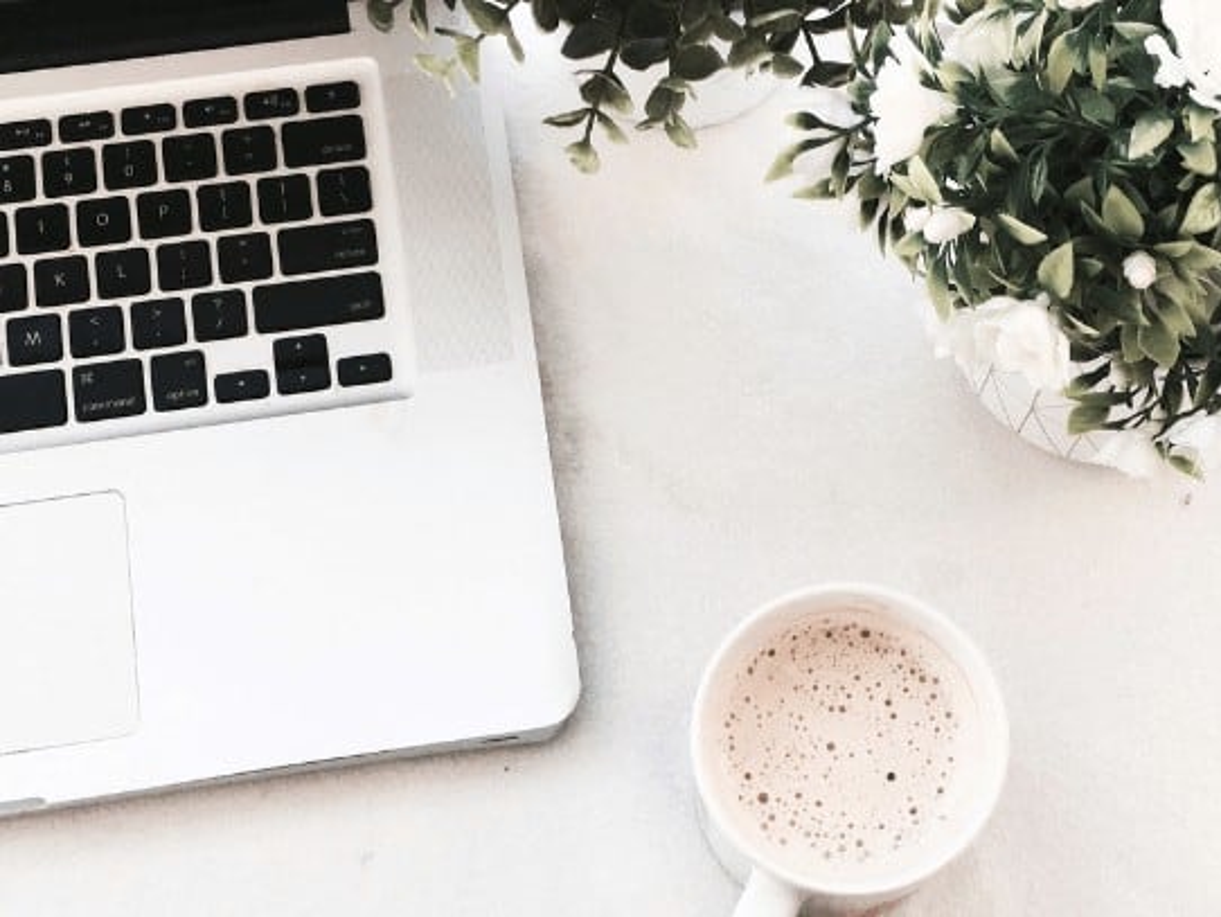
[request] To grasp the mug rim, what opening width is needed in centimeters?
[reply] about 9 cm
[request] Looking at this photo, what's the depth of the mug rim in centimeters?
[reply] about 71 cm
